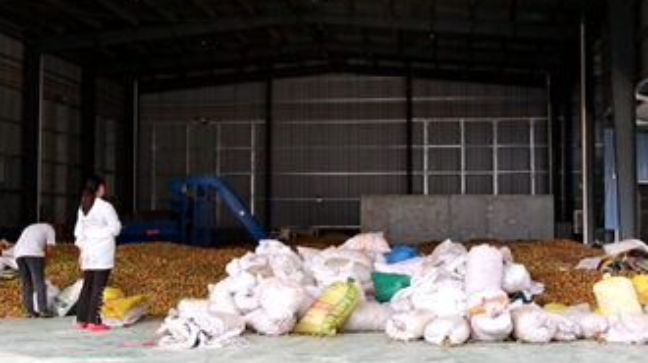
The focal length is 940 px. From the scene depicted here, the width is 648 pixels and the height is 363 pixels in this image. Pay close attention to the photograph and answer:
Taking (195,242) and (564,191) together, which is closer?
(195,242)

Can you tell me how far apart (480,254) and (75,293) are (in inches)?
184

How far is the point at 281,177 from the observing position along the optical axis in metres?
36.8

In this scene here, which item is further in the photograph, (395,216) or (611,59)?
(395,216)

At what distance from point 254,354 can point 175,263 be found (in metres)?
7.21

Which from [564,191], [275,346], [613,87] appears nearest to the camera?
[275,346]

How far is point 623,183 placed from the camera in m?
20.3

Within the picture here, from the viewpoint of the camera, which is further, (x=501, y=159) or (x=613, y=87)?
(x=501, y=159)

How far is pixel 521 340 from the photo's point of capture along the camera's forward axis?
29.1 feet

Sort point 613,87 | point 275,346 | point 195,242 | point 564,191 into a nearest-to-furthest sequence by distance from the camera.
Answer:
point 275,346 < point 613,87 < point 195,242 < point 564,191

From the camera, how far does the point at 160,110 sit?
37.9 metres

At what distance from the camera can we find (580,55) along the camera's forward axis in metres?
27.1

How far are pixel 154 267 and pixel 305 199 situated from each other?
74.2 feet

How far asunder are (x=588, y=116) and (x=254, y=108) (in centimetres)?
1503

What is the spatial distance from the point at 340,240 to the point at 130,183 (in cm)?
1138

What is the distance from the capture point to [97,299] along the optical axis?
974 centimetres

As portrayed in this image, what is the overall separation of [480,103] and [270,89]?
823 centimetres

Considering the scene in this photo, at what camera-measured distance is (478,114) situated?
3591 cm

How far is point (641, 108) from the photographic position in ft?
92.9

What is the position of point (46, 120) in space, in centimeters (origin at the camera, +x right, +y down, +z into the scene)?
(-916, -201, 3068)

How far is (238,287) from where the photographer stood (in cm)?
968

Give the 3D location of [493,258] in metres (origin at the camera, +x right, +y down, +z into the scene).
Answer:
(1.86, 0.84, 10.37)

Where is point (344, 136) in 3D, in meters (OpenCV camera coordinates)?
(0.80, -1.76, 36.49)
